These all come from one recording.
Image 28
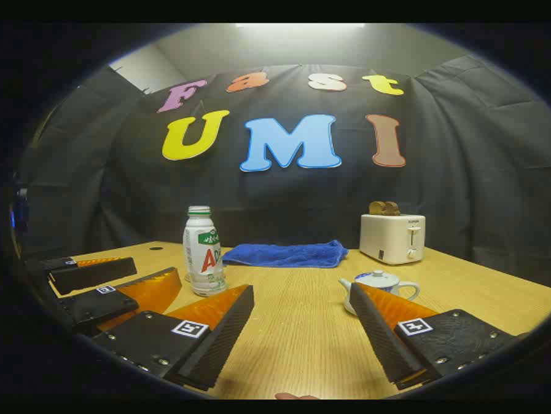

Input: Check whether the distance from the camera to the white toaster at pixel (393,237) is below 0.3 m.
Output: No
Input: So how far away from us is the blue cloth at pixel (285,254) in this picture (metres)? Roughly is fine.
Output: Approx. 0.53 m
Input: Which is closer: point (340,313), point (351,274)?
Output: Point (340,313)
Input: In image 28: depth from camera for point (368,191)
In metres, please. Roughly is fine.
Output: Approx. 0.65 m
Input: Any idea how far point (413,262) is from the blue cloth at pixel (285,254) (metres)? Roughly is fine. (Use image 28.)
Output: Approx. 0.36 m
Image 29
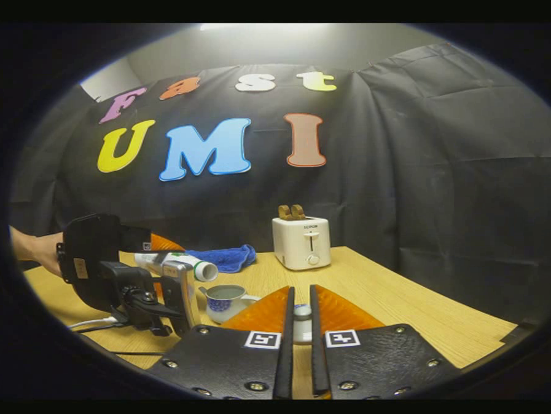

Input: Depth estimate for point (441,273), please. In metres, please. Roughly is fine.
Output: Approx. 0.39 m
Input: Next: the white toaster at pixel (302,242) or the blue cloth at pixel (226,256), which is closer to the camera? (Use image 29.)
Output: The white toaster
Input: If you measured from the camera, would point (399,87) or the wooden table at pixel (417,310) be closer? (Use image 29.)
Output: The wooden table at pixel (417,310)
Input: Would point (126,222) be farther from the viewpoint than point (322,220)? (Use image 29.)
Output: Yes
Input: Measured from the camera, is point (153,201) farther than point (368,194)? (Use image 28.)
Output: Yes
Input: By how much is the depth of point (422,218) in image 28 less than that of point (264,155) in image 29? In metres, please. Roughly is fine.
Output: 0.30 m
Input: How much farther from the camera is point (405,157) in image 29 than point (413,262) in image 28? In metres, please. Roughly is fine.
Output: 0.12 m
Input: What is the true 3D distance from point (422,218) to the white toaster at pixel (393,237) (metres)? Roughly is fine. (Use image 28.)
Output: Approx. 0.10 m
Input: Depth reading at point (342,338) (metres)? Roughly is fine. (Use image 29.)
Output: Approx. 0.06 m
